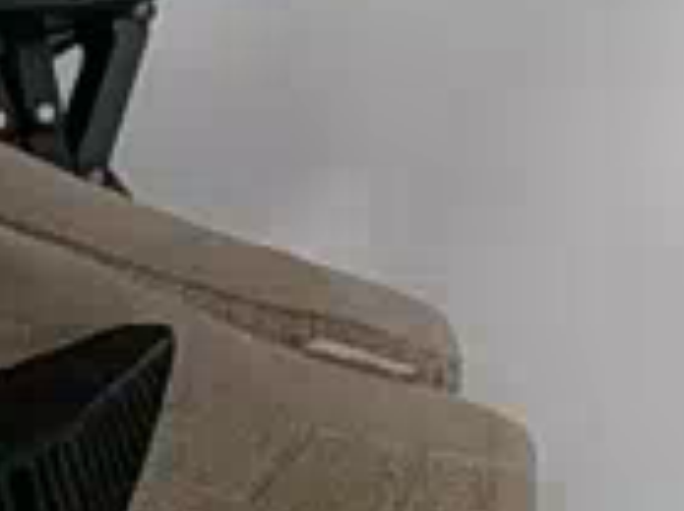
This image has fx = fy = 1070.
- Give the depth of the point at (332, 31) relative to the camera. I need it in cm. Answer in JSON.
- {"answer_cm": 43.9}
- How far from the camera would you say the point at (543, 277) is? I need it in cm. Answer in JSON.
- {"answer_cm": 37.5}
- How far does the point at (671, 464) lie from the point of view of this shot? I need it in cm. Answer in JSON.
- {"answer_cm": 33.2}
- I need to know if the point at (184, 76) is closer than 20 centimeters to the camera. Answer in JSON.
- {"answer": false}
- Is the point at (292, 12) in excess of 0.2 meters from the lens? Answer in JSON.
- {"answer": true}
